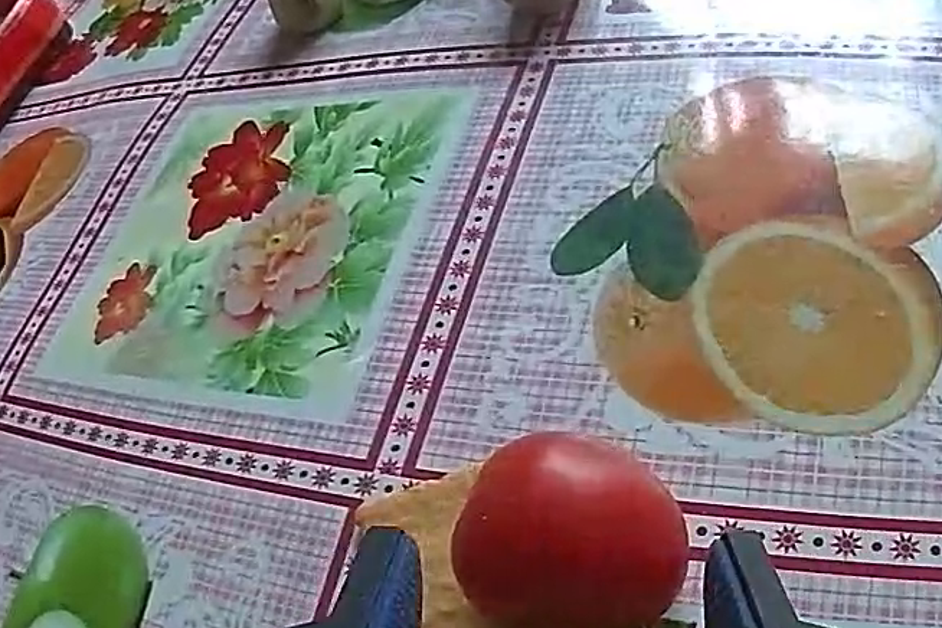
Does the red tomato at (x=569, y=530) stretch wider than 2 cm?
=> yes
